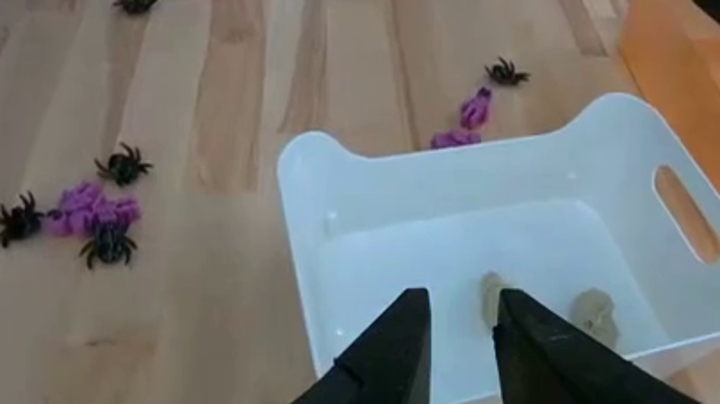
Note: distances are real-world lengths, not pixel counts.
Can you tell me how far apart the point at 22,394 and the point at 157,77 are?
8.66 inches

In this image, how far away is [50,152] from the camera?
1.205 ft

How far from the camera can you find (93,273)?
31.6cm

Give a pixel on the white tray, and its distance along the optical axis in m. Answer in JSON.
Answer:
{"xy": [373, 175], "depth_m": 0.298}

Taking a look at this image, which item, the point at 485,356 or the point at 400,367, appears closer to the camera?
the point at 400,367

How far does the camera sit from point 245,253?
1.065ft

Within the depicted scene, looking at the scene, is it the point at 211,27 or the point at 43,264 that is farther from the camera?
the point at 211,27

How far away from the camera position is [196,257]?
1.059 ft

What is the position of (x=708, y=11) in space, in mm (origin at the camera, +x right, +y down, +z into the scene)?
(210, -115, 331)

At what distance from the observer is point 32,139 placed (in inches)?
14.69

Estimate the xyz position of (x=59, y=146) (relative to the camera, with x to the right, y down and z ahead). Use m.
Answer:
(-0.180, -0.033, 0.370)

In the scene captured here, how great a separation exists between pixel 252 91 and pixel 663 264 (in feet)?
0.918

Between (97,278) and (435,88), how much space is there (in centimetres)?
24.5

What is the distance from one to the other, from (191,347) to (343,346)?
7.4cm

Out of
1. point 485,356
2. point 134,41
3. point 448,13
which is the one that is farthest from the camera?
point 448,13

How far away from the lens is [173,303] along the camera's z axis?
0.306 metres

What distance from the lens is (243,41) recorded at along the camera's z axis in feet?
1.438

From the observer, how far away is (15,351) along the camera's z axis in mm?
289
